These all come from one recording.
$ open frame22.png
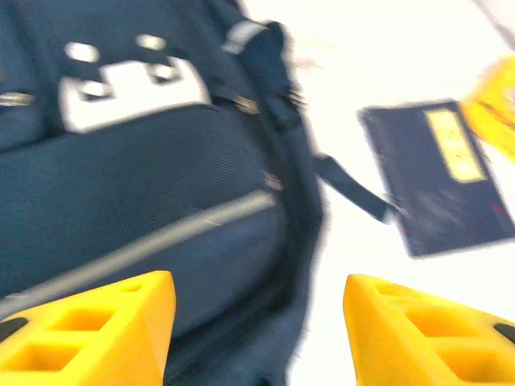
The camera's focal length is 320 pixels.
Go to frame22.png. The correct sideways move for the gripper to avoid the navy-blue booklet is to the left.
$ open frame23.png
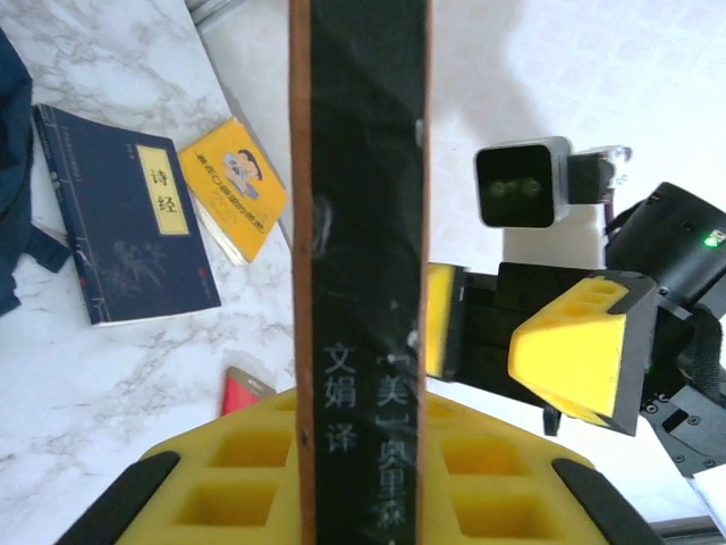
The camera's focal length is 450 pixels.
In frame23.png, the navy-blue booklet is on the left.
